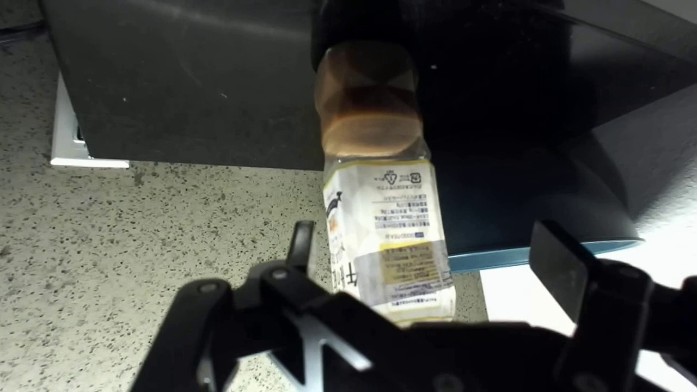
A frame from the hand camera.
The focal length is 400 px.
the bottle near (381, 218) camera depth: 20.0cm
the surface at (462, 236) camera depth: 30.4cm
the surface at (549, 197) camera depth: 31.8cm
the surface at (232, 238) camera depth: 47.0cm
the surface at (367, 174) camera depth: 20.6cm
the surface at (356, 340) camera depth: 8.3cm
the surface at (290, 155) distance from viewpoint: 40.9cm
